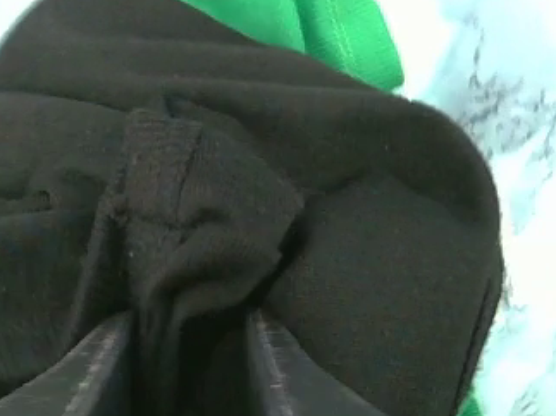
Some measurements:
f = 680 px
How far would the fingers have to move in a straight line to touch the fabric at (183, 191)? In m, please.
0.038
